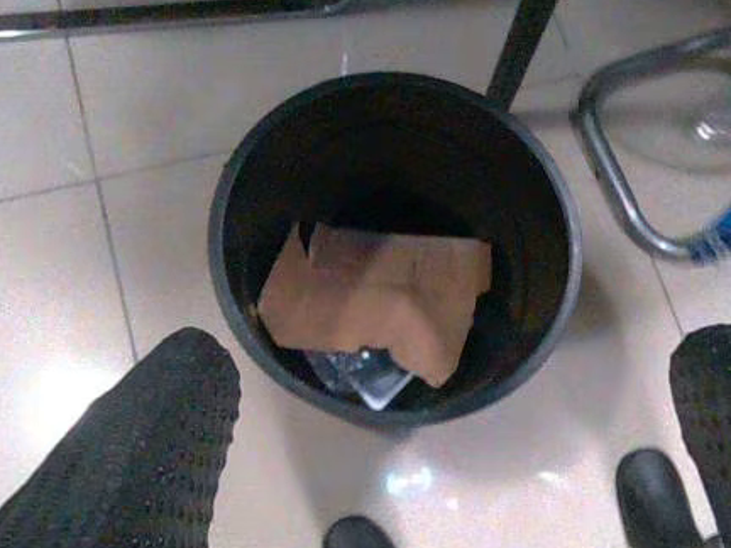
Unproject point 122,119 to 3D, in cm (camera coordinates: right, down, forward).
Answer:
(-26.2, -16.8, 76.1)

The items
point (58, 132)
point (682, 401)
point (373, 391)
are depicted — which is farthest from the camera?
point (58, 132)

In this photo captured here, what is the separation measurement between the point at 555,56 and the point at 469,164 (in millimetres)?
333

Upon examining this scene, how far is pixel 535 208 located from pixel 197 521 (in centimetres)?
48.4

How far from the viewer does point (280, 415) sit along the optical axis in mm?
673

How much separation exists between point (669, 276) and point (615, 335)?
9.9cm

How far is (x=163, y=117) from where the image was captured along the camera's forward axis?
766 mm

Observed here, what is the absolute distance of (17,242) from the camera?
71.4 cm

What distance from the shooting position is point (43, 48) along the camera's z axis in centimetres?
77.8

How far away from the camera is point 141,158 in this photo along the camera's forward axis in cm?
75.0

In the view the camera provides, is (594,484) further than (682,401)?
Yes

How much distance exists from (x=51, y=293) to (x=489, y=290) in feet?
1.444

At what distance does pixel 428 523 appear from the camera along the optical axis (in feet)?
2.132

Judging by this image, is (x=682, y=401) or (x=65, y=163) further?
(x=65, y=163)

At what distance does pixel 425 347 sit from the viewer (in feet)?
2.040

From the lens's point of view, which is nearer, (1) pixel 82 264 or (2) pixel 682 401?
(2) pixel 682 401

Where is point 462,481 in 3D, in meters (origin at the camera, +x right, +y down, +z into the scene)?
(0.099, 0.208, 0.664)

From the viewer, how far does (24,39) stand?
0.781 meters

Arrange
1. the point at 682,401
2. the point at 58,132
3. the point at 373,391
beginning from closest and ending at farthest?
the point at 682,401
the point at 373,391
the point at 58,132

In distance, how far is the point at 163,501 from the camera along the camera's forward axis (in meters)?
0.073

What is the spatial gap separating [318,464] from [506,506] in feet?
0.630

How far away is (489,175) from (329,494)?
0.340m

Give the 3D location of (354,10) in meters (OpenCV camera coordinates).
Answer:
(-0.011, -0.314, 0.828)
